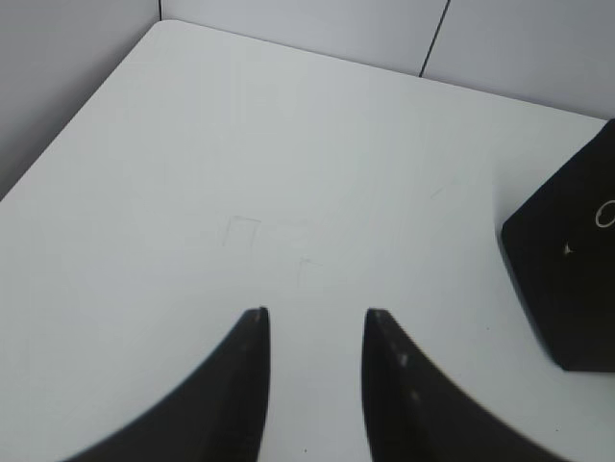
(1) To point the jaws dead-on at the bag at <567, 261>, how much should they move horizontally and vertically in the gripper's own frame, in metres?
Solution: You'd move 0.199 metres to the right and 0.091 metres down.
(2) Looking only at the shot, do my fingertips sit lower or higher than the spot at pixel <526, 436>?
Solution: In the shot, the fingertips appear higher than the spot at pixel <526, 436>.
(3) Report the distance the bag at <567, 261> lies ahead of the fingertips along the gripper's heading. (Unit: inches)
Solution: 9.4 inches from the fingertips.
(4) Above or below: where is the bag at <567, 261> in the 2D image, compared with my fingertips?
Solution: The bag at <567, 261> appears above the fingertips in the 2D image.
